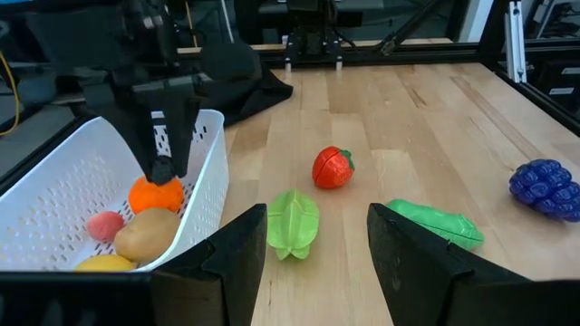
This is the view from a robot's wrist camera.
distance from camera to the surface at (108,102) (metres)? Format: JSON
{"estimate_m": 0.223}
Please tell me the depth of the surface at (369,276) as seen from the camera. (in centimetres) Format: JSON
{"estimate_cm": 24.7}
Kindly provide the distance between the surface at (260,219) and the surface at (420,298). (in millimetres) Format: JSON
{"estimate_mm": 47}
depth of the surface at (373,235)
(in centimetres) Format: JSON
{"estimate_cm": 9.8}
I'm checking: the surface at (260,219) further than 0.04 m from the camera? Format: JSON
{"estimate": true}
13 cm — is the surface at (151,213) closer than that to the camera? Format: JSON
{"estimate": false}
